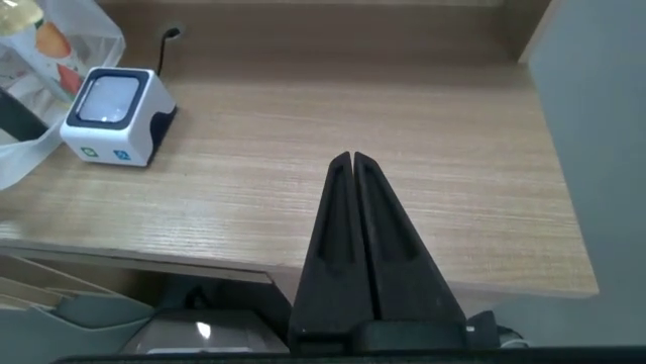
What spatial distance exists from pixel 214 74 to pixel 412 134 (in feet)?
1.065

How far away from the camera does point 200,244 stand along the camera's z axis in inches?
14.88

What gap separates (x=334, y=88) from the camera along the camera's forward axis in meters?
0.505

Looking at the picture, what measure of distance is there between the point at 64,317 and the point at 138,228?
0.946 metres

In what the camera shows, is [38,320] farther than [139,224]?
Yes

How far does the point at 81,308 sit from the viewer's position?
1038 mm

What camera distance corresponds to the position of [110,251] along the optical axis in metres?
0.385

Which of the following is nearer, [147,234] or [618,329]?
[147,234]

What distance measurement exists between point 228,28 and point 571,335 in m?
1.262

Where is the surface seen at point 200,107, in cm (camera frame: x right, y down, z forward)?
(-18.1, -10.8, 49.2)

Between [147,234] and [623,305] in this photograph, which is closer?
[147,234]

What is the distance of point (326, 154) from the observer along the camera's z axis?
1.440 feet

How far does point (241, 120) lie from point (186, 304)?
30.93 inches

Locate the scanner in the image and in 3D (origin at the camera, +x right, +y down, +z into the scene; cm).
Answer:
[111, 115], at (-25.8, -7.9, 40.3)

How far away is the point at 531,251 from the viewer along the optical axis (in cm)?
36.9

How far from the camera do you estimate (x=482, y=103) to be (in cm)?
47.9

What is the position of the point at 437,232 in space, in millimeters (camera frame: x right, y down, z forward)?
(132, 60, 380)

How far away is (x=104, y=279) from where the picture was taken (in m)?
0.840
